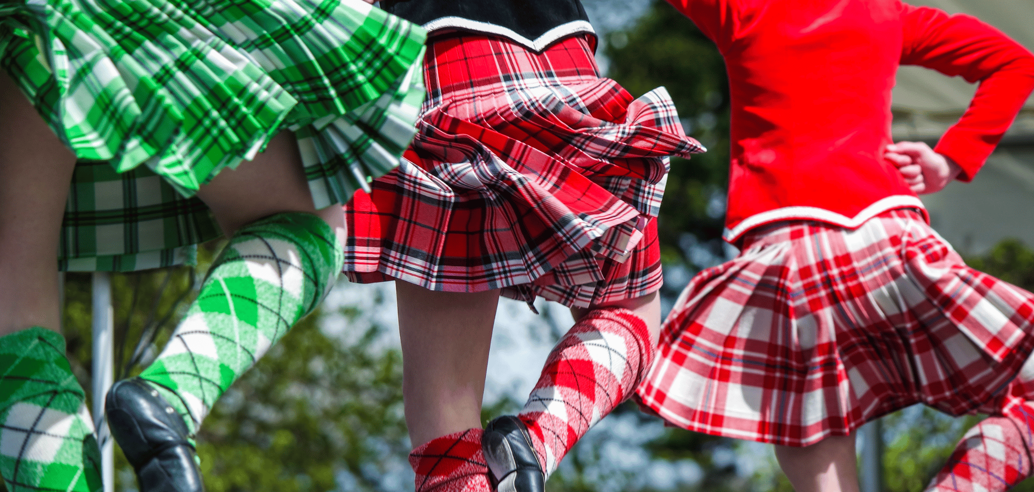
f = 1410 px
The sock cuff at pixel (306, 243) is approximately 12 cm in width.
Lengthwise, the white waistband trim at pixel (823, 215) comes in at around 35 cm.
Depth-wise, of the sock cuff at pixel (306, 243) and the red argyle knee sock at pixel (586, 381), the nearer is the sock cuff.
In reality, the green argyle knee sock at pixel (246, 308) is 11 cm wide.
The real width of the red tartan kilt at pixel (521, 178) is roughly 51 cm.
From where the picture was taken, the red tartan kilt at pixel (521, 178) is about 195 cm away.
